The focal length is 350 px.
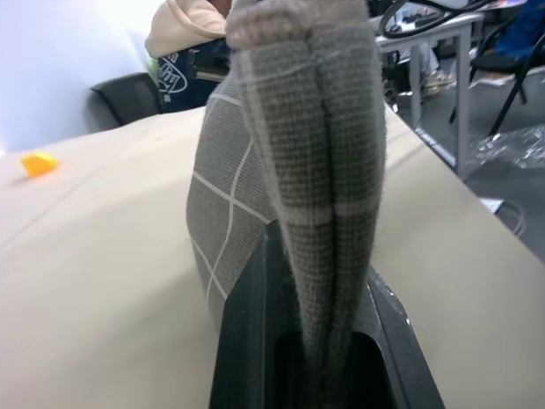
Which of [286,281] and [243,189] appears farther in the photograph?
[243,189]

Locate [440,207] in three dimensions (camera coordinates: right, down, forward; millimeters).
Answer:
(104, 2, 213)

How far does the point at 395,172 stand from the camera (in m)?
0.270

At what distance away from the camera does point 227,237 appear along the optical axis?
12.3 cm

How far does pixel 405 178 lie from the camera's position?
257 mm

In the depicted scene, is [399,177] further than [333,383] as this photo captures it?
Yes

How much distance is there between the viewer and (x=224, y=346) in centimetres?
6.1

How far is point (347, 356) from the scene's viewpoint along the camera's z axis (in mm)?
62

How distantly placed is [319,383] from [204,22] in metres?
1.077

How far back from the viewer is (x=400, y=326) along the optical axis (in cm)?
6.5

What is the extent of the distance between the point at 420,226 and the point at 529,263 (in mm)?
58

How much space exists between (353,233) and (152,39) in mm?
1110

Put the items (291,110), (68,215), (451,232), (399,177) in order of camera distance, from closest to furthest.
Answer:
1. (291,110)
2. (451,232)
3. (399,177)
4. (68,215)

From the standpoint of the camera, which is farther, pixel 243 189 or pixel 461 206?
pixel 461 206

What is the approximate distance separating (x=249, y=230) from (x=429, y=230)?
0.421 feet

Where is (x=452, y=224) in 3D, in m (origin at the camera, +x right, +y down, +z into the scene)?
(0.102, 0.011, 0.195)

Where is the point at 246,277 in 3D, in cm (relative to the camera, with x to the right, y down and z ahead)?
(-0.5, 1.5, 7.2)

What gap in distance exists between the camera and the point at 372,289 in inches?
2.77

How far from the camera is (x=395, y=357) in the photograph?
0.059 meters

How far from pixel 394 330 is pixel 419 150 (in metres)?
0.259

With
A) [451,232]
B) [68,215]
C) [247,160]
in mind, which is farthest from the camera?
[68,215]

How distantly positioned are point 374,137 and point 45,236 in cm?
34.1

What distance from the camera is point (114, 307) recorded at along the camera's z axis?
0.195m
